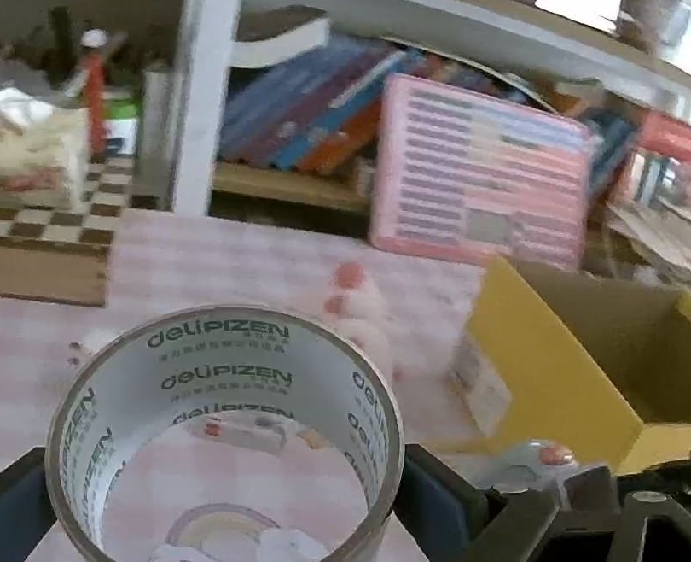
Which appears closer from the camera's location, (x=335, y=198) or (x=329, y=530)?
(x=329, y=530)

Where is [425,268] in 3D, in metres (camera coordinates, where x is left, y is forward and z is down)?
(-0.095, 0.754, -0.015)

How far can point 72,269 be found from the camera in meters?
0.48

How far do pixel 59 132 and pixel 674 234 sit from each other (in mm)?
841

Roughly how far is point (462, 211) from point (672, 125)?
0.48 m

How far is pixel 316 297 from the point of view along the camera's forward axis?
0.62 meters

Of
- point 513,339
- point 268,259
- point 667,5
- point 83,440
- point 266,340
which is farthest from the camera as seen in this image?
point 667,5

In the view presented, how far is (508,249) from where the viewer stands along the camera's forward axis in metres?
0.83

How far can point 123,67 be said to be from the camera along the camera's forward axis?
2.721 ft

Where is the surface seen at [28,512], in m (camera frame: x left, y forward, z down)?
(0.061, 0.109, 0.046)

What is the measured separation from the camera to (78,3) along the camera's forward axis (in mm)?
834

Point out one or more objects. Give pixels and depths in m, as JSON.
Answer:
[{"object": "pink checked tablecloth", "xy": [24, 346], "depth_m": 0.429}]

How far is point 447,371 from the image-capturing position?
55.7 centimetres

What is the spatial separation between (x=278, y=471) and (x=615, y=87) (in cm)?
98.9

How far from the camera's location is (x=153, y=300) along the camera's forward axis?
0.54 metres

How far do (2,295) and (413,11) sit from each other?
28.40 inches

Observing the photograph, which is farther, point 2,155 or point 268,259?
point 268,259

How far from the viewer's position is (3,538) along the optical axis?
3.81 inches
